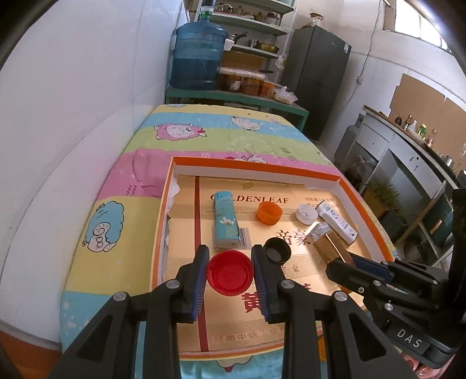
> What would you say the width of the orange cap @ (269, 213) is (mm)? Reply in plain English.
Somewhere near 29mm.
> How far away does the white cap @ (306, 213) sit from the point where this was shot (mm)? Reply in plain English.
The camera is 223mm from the white cap @ (306, 213).
